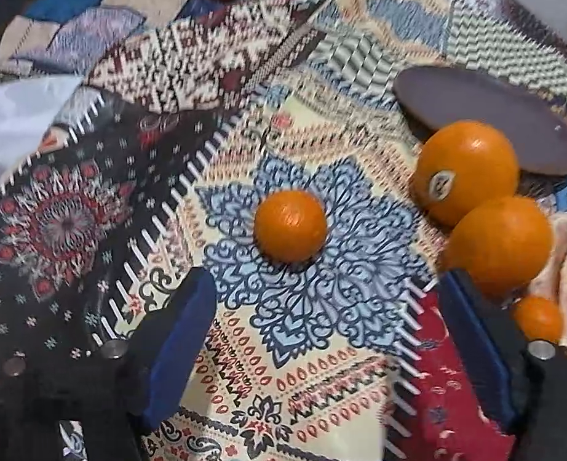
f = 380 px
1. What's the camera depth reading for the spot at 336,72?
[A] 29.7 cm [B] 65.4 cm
A
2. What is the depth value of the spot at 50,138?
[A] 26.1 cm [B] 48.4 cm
A
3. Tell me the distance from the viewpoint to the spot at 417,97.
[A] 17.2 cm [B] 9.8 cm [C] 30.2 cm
C
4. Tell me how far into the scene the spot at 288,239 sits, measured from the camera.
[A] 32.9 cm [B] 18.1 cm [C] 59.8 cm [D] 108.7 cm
B
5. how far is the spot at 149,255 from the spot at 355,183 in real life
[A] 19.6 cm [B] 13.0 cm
B
